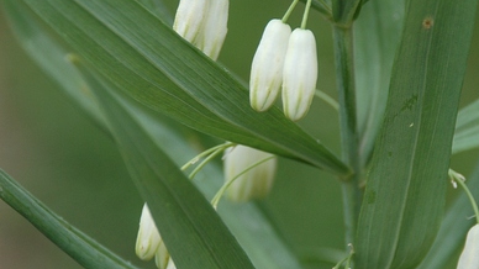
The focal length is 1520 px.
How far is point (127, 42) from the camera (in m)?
0.238
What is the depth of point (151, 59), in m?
0.241
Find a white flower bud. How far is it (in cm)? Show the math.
Location: (268, 66)
Endpoints: (258, 111), (279, 20)
Size in the image = √((279 - 258)² + (111 - 20)²) = 93 px
True size ≈ 1.5 cm
Distance from the camera = focal length · true size / size in the image = 1520 · 1.5 / 93 = 24.5 cm
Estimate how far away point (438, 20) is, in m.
0.238
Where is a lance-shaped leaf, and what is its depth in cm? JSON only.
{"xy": [426, 79], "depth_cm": 24.3}
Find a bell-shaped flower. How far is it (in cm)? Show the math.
Location: (299, 74)
Endpoints: (295, 120), (304, 30)
Size in the image = √((304 - 295)² + (120 - 30)²) = 90 px
True size ≈ 1.5 cm
Distance from the camera = focal length · true size / size in the image = 1520 · 1.5 / 90 = 25.3 cm
